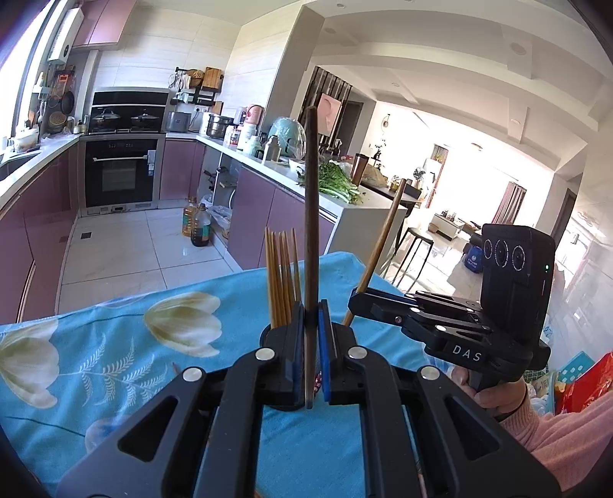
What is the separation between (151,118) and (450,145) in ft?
20.137

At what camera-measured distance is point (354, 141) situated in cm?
440.5

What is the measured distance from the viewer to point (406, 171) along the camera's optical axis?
5.216 m

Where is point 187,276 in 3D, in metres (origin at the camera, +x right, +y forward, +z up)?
(-0.821, 1.442, -0.193)

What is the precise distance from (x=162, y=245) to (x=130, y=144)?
3.385 ft

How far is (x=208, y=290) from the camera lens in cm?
37.6

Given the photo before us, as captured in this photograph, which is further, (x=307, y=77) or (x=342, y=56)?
(x=307, y=77)

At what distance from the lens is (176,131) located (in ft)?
6.130

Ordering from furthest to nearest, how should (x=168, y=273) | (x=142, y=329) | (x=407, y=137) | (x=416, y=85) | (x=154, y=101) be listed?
(x=407, y=137), (x=416, y=85), (x=154, y=101), (x=168, y=273), (x=142, y=329)

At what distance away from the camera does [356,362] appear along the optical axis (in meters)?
0.073

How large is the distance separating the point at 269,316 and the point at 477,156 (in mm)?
6184

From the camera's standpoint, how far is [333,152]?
2.668 meters

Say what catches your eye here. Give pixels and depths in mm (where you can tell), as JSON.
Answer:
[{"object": "blue flowered cloth", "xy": [114, 344]}, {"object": "black mesh cup", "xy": [263, 338]}, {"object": "dark chopstick", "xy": [311, 229], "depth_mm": 116}]

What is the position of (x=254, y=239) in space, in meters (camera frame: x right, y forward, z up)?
(-0.321, 1.355, 0.046)

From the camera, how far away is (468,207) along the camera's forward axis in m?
4.769

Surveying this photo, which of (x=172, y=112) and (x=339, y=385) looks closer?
(x=339, y=385)

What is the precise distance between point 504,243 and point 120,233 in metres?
2.236

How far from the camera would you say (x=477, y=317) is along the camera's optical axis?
15.7 cm
